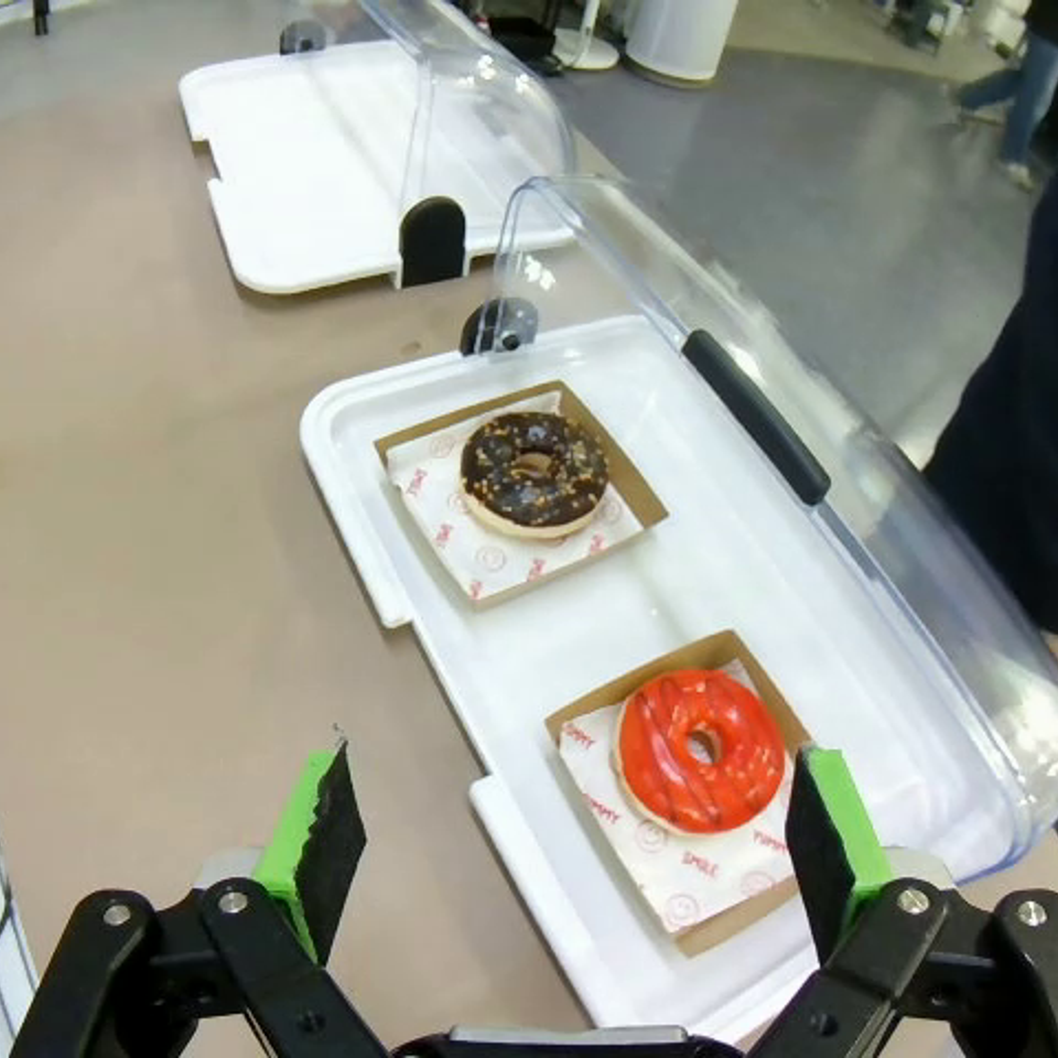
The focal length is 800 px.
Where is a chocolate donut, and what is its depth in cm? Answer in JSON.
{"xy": [534, 463], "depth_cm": 49.7}
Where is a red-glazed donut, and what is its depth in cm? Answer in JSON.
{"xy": [691, 706], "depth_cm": 41.3}
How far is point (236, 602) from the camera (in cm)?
44.3
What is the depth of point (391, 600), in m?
0.433
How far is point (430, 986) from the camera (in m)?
0.350
